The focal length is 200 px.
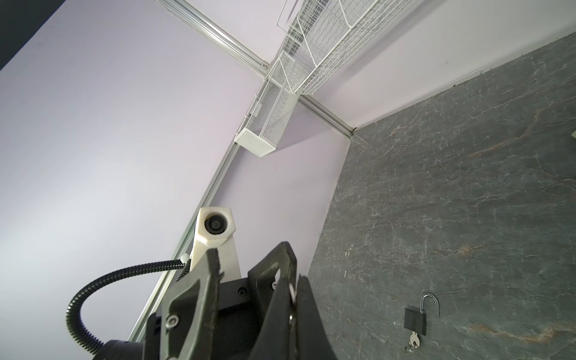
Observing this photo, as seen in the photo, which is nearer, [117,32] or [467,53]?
[467,53]

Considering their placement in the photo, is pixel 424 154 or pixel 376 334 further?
pixel 424 154

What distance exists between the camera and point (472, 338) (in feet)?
0.907

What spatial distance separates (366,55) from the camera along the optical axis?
1.833ft

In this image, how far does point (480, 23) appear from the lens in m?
0.400

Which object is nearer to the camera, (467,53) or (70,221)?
(467,53)

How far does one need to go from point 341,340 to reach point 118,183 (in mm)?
665

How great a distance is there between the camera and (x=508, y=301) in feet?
0.863

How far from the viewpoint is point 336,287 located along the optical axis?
0.529m

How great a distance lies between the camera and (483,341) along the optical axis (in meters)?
0.266

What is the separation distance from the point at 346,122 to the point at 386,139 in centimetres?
23.9

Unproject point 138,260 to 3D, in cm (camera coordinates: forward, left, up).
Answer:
(53.1, 40.3, -21.5)

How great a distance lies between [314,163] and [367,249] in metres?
0.364

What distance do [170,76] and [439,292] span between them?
2.727 feet

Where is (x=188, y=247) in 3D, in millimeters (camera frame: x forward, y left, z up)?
(568, 289, -196)

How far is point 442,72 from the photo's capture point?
506 mm

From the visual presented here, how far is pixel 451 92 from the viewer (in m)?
0.489
